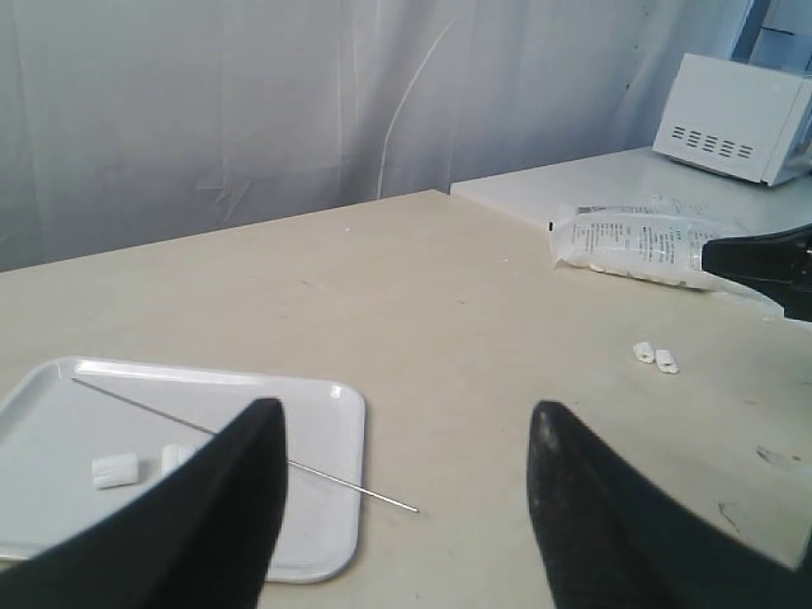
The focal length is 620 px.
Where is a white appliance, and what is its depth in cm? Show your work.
Position in the image: (742, 114)
Endpoints: (728, 177), (750, 65)
Apparent size = sqrt((750 - 728)^2 + (177 - 65)^2) = 114 px
Real size ≈ 25.0 cm
Distance = focal length * real size / apparent size = 620 * 25.0 / 114 = 136.0 cm
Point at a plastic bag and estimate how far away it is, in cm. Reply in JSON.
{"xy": [635, 242], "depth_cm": 85.0}
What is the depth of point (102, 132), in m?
0.77
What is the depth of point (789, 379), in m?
0.67
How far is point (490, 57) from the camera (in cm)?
126.8
